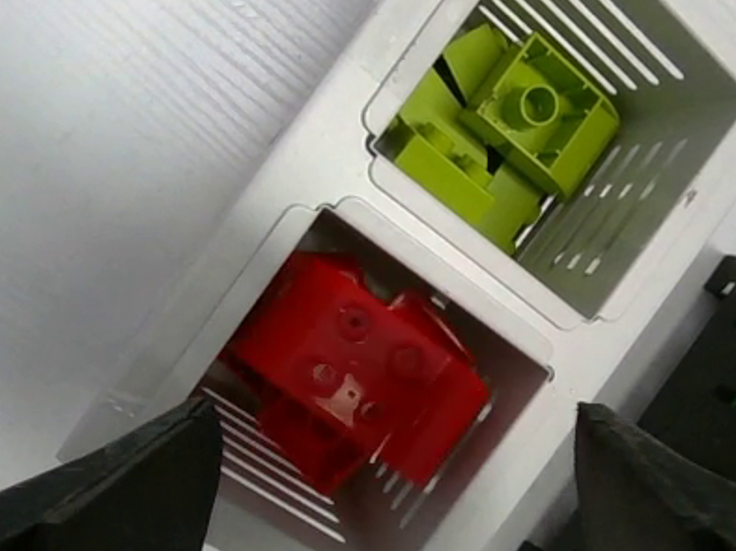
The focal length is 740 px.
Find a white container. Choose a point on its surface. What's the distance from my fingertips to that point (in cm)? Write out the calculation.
Where the fingertips would meet: pixel (394, 418), depth: about 14.9 cm
White container: pixel (628, 30), depth: about 20.5 cm
Forward = object depth - fingertip depth = 20.5 - 14.9 = 5.6 cm
Right of the fingertips: about 6.4 cm
Down from the fingertips: about -10.2 cm
Distance = sqrt(forward^2 + right^2 + down^2) = sqrt(5.6^2 + 6.4^2 + (-10.2)^2) = 13.3 cm
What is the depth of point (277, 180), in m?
0.169
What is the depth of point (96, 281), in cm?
28.5
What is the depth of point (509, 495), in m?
0.201
